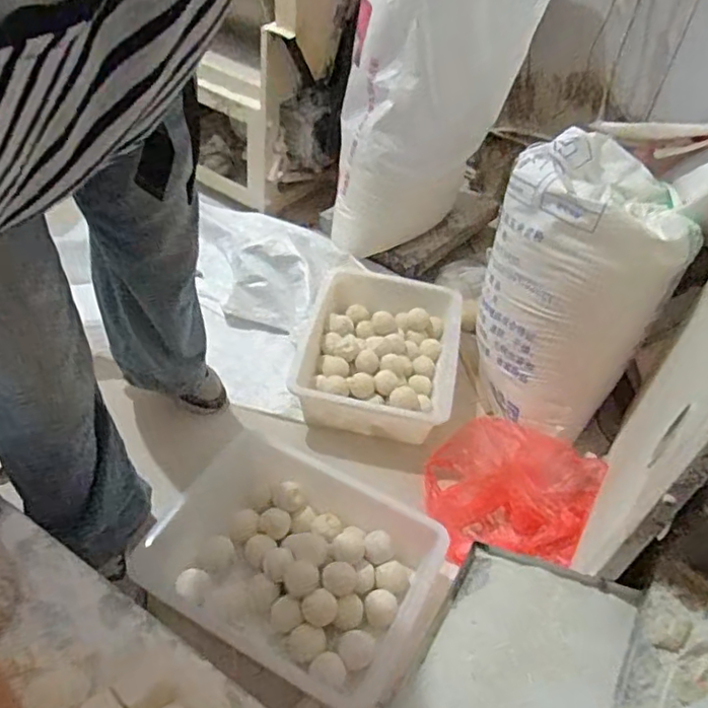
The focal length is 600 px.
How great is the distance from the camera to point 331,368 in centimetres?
125.9

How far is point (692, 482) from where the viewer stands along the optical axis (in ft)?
1.795

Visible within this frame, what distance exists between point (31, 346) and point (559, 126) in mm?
1432

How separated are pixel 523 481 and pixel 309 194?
985mm

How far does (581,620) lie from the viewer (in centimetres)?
68.6

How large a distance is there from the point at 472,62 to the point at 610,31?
48.5cm

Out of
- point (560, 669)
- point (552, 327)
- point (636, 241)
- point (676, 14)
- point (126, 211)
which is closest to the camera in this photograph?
point (560, 669)

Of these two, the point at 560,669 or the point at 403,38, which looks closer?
the point at 560,669

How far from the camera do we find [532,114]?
158.8 cm

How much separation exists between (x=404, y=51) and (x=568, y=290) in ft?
1.889

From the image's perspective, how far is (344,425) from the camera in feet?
3.925

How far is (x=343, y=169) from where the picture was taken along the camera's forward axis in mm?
1410

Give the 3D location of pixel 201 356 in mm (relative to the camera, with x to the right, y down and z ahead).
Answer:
(-283, 5, 1118)

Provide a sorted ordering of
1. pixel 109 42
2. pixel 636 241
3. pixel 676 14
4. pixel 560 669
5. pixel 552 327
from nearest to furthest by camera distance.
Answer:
1. pixel 109 42
2. pixel 560 669
3. pixel 636 241
4. pixel 552 327
5. pixel 676 14

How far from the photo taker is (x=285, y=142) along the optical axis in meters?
1.543

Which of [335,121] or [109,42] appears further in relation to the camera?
[335,121]

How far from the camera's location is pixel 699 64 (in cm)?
139.4

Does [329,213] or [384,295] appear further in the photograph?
[329,213]

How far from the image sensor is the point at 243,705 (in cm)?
56.0

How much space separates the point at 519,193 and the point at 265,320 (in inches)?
24.79

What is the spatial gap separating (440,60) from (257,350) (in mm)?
709

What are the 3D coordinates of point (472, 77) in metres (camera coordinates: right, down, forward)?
(0.235, -0.548, 1.195)

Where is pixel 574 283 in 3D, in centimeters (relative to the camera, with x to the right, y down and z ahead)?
(37.1, -11.8, 100.6)
